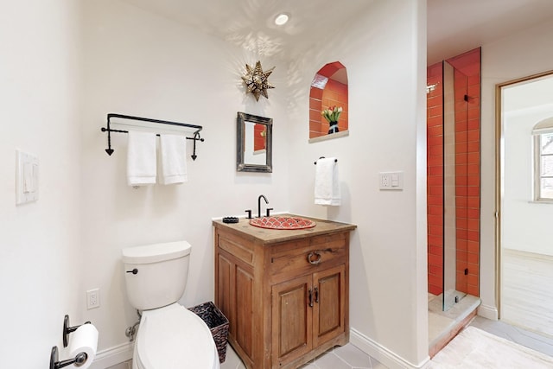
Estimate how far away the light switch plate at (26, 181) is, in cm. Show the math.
Edge pixels: (26, 152), (26, 204)
Actual size ~ 13.0 cm
Size in the image = 204 - 152 = 52 px
Focal length ~ 230 px
Distance = focal length * actual size / size in the image = 230 * 13.0 / 52 = 57.5 cm
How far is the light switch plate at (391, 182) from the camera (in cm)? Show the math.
Edge pixels: (379, 181), (403, 181)
Actual size ~ 16.1 cm
Size in the image = 403 - 379 = 24 px
Distance = focal length * actual size / size in the image = 230 * 16.1 / 24 = 154.3 cm
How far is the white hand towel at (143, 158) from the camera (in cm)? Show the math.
Edge pixels: (141, 131), (141, 185)
Actual size ~ 36.0 cm
Size in the image = 185 - 131 = 54 px
Distance = focal length * actual size / size in the image = 230 * 36.0 / 54 = 153.3 cm
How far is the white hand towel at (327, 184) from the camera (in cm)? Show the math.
Edge pixels: (327, 157), (327, 205)
Actual size ~ 37.7 cm
Size in the image = 205 - 157 = 48 px
Distance = focal length * actual size / size in the image = 230 * 37.7 / 48 = 180.6 cm
